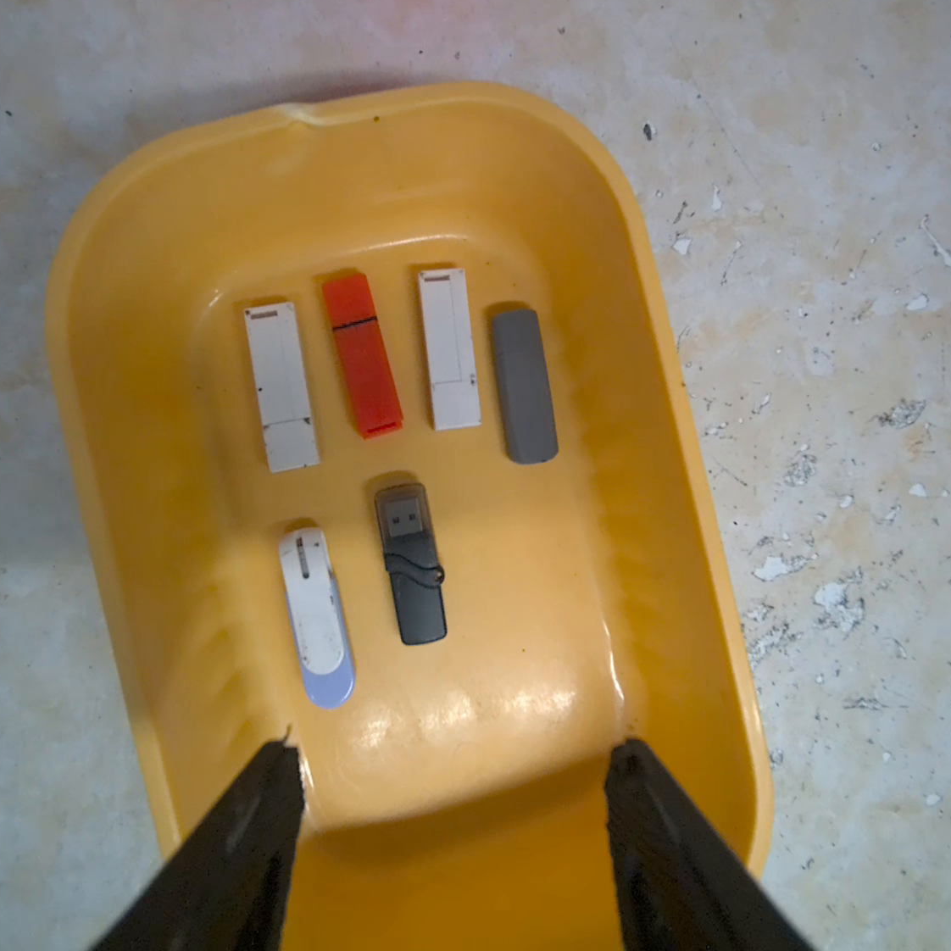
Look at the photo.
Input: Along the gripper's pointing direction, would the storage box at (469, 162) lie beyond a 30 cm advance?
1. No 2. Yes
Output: 1.
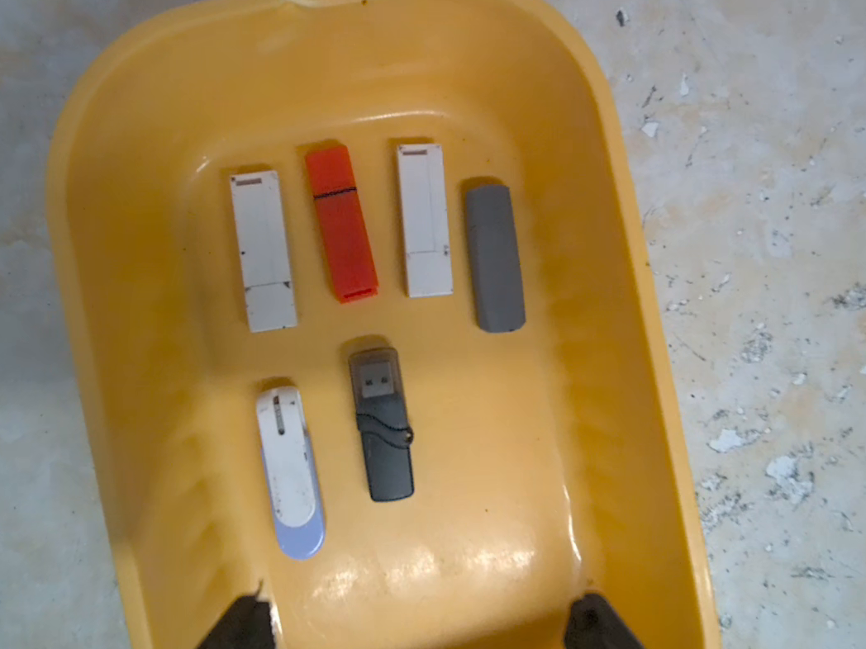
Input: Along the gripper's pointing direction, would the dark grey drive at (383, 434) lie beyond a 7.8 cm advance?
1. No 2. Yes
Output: 2.
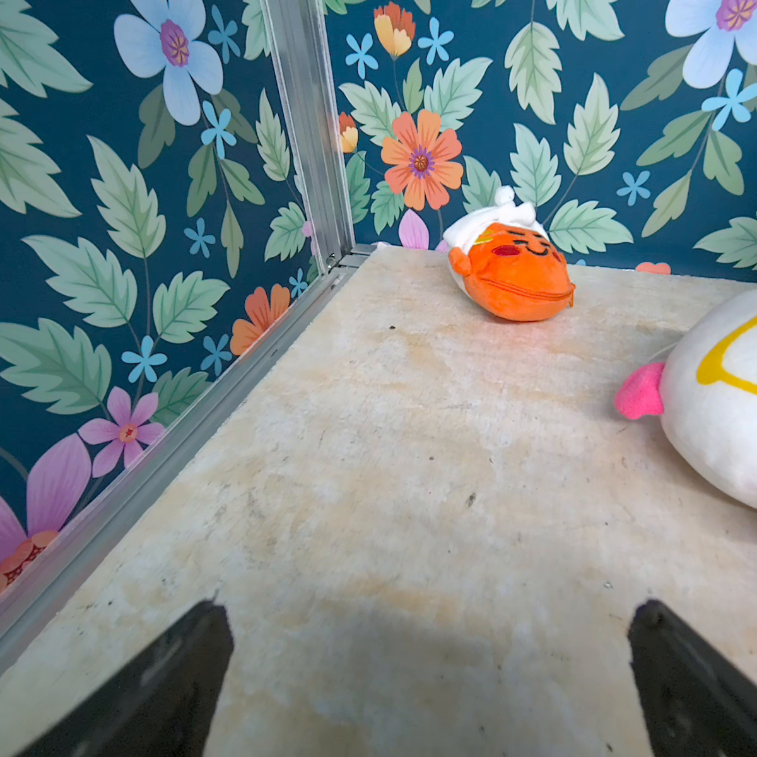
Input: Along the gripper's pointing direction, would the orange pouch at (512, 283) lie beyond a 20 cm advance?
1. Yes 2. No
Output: 1.
